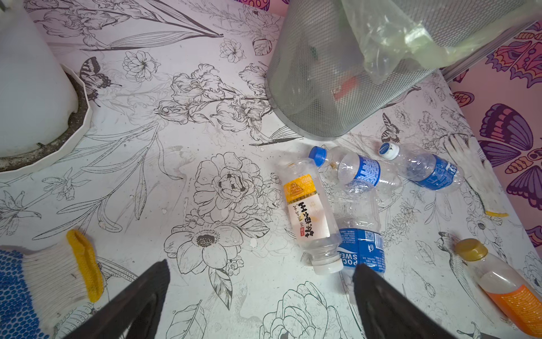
> Estimate the distance that separates the yellow-labelled bottle at column 315, row 228 and the white glove at column 478, row 172.
The distance is about 0.572m.
> Ignore everything else; how wide is the yellow-labelled bottle at column 315, row 228?
That'd be about 0.064m.
